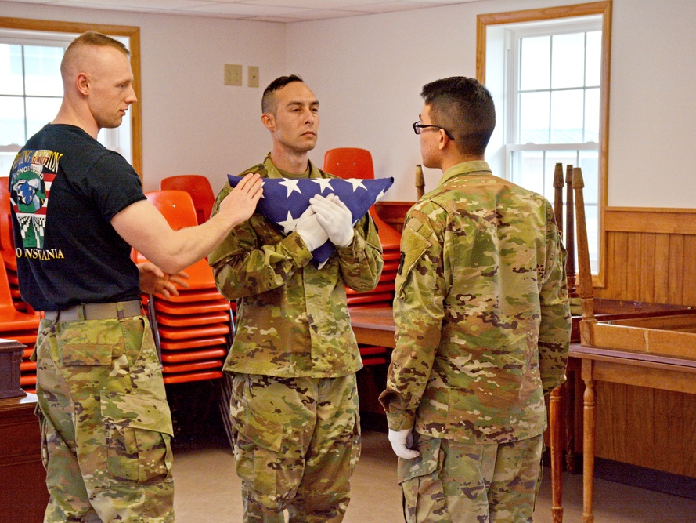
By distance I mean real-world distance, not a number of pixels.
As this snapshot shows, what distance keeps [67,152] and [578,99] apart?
12.3 feet

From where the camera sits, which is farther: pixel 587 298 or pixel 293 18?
pixel 293 18

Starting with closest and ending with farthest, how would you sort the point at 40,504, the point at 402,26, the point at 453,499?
the point at 453,499 → the point at 40,504 → the point at 402,26

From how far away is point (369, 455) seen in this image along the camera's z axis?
5292 mm

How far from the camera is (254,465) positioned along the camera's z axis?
9.39ft

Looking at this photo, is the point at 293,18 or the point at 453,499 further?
the point at 293,18

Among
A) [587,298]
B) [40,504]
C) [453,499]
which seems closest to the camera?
[453,499]

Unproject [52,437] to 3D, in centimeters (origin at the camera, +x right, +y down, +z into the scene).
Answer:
(-75, 44, 238)

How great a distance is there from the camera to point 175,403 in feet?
18.1

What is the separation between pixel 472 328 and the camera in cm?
226

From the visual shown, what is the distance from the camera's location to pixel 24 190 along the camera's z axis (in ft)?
7.63

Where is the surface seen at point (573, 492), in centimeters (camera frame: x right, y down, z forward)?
(112, 114, 463)

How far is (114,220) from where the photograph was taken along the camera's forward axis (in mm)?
2237

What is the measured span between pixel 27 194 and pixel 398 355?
3.27 feet

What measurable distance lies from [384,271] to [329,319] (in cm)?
261

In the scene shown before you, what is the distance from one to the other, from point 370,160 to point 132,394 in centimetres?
385

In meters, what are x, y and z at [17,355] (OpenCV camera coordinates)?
(-1.12, 0.32, 3.20)

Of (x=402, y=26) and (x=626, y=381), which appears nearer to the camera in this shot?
(x=626, y=381)

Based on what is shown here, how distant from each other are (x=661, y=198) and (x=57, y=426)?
3.40m

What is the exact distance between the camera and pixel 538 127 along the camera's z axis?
18.4 feet

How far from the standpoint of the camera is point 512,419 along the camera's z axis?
89.9 inches

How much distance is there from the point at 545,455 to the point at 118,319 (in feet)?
11.3

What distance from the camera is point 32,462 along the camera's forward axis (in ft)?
10.3
